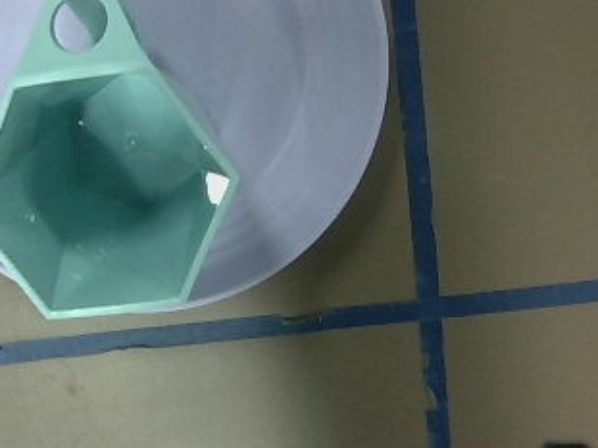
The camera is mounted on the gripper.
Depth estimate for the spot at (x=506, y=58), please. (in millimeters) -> 378 millimeters
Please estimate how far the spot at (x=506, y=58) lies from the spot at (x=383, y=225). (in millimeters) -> 86 millimeters
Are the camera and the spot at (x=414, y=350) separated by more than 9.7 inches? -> yes
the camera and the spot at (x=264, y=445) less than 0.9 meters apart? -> yes
